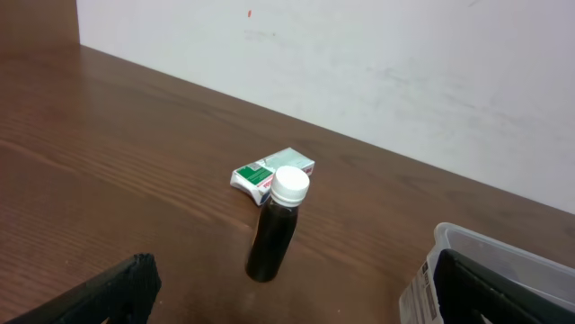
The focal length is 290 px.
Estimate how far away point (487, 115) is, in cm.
54.7
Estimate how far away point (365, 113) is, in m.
0.590
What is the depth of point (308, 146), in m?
0.533
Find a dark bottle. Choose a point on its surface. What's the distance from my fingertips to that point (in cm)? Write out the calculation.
Where the fingertips would meet: pixel (286, 266), depth ≈ 9.5 cm
Dark bottle: pixel (290, 183), depth ≈ 23.0 cm
Ahead = object depth − fingertip depth = 23.0 − 9.5 = 13.5 cm
Right of the fingertips ≈ 0.2 cm
Down from the fingertips ≈ -1.8 cm
Distance = √(ahead² + right² + down²) = √(13.5² + 0.2² + (-1.8)²) = 13.6 cm
